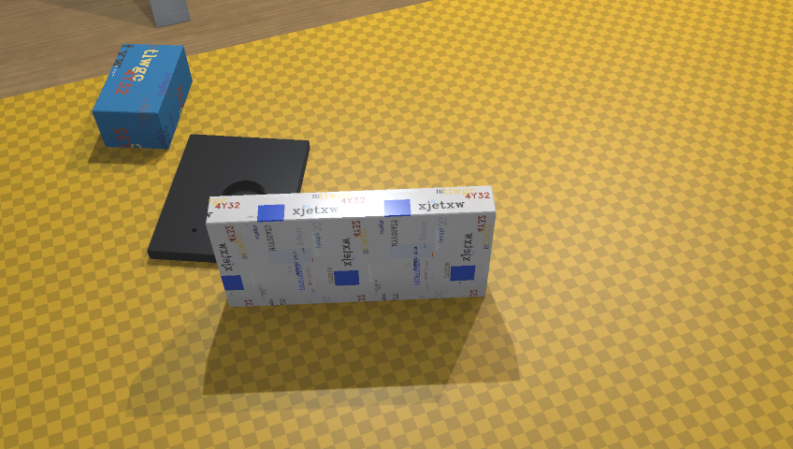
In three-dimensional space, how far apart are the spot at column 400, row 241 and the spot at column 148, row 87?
roughly 34 cm

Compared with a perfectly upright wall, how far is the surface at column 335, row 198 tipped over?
roughly 90 deg

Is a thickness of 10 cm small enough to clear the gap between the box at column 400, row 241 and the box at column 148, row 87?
yes

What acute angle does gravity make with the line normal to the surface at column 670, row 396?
roughly 0 deg

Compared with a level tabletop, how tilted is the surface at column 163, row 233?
roughly 0 deg

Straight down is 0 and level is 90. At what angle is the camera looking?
roughly 41 deg

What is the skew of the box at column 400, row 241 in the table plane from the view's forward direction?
roughly 88 deg

